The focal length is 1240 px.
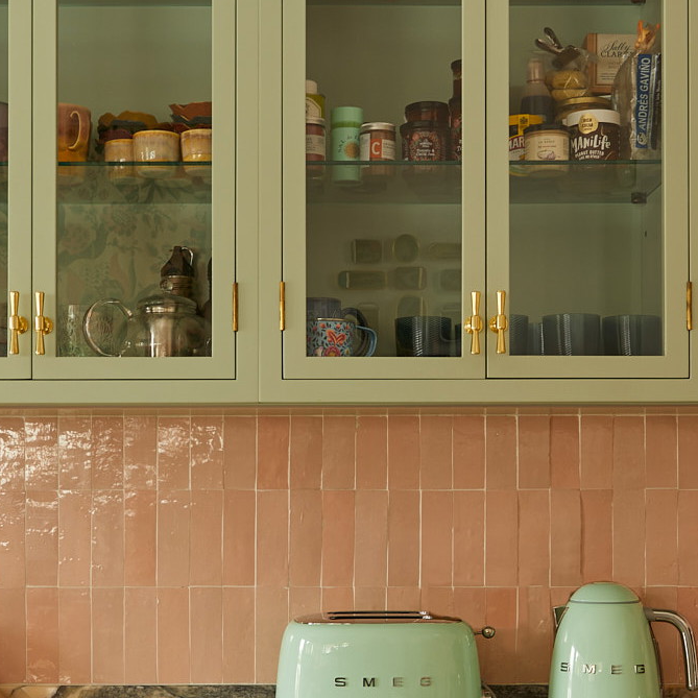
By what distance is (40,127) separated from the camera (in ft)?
6.01

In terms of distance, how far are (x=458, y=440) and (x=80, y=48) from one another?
0.85 metres

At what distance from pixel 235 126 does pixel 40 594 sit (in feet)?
2.79

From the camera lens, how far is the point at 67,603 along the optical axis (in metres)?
2.07

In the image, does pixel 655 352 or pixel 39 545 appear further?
pixel 39 545

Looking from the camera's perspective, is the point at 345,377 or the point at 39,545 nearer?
the point at 345,377

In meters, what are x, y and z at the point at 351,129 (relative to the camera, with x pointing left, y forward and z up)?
(0.00, 1.84, 0.31)

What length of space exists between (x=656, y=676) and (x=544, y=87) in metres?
0.90

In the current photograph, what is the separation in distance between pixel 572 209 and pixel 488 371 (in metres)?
0.27

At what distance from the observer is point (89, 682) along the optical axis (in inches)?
80.8

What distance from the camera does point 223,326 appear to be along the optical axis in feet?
5.84

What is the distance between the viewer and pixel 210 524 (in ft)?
6.81

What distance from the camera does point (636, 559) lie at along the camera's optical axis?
6.73ft

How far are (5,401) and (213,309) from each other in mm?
325

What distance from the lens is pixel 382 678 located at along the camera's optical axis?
1.78 metres

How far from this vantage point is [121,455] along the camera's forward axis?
210cm

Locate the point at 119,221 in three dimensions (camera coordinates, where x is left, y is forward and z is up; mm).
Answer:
(329, 1824, 180)

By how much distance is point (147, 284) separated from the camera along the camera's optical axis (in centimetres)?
181

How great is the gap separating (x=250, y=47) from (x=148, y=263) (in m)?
0.34

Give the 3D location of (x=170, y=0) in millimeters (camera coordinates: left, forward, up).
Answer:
(257, 1866, 500)
